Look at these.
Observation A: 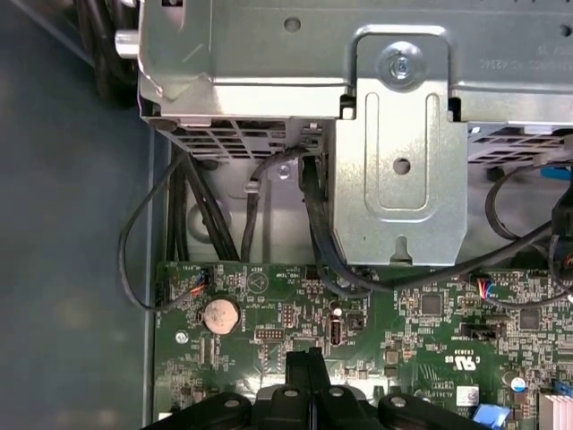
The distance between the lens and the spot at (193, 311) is 20.9 centimeters.
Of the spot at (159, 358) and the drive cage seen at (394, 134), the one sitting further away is the spot at (159, 358).
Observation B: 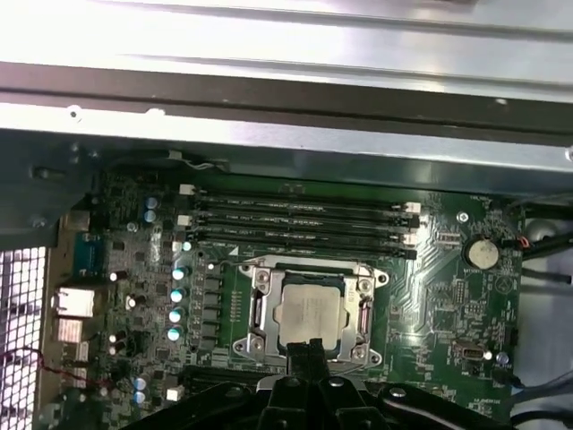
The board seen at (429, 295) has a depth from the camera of 24.4 centimeters.
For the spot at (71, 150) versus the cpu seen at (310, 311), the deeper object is the cpu seen at (310, 311).
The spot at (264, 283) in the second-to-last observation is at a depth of 20.9 centimeters.
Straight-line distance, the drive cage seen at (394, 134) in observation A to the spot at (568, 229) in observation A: 9.8 centimeters.
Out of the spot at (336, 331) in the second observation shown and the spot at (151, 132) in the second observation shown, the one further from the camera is the spot at (336, 331) in the second observation shown.
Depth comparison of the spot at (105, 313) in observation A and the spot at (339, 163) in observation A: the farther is the spot at (105, 313) in observation A.
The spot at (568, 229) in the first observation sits 15.7 centimeters from the camera.
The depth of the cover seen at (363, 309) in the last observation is 23.8 centimeters.
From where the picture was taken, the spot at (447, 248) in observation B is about 24.4 centimeters away.
